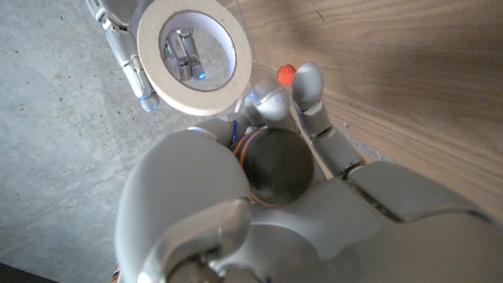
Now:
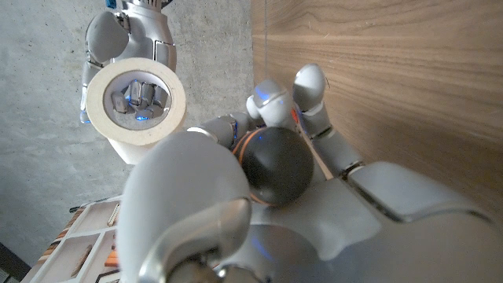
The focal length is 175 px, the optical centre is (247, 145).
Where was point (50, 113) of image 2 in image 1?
[66, 164]
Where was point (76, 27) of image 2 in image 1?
[54, 74]
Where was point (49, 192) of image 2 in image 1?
[95, 233]
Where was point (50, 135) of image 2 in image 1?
[75, 184]
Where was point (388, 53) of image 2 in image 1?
out of view
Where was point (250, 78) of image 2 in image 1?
hidden
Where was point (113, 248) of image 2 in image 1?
hidden
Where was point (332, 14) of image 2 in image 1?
out of view
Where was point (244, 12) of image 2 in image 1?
out of view
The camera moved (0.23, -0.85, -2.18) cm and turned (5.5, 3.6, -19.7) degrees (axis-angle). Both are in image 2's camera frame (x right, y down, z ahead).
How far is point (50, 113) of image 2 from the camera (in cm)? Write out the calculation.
Match in image 1: (66, 164)
Lens distortion: small
Corrected for the turn = (66, 164) rotated by (-5.5, -3.6, 19.7) degrees = (44, 114)
Shift in x = 44 - 50 = -6 px, too small to triangulate
Depth ~ 77.7 cm
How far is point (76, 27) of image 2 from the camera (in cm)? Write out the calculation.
Match in image 1: (54, 74)
Lens distortion: small, but non-square pixels can throw off triangulation
Depth ~ 66.8 cm
